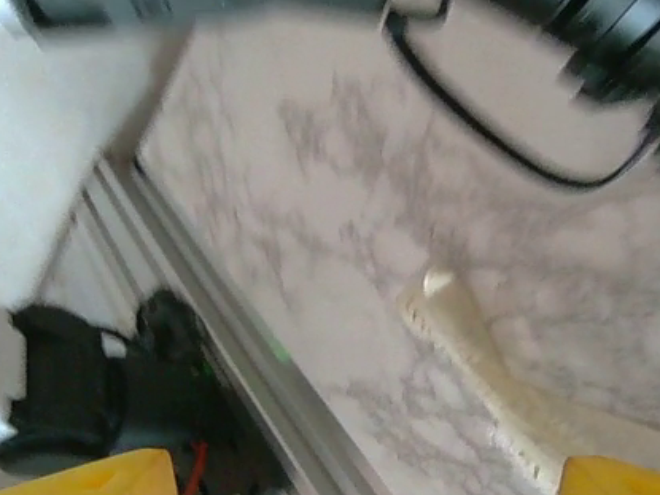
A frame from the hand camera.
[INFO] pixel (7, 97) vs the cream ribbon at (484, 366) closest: The cream ribbon at (484, 366)
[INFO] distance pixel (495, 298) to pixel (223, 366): 8.4 in
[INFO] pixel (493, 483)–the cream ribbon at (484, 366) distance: 2.0 in
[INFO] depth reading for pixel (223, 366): 16.8 in
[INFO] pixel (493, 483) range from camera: 10.6 in
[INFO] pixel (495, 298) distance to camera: 11.2 in
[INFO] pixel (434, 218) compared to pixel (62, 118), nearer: Pixel (434, 218)
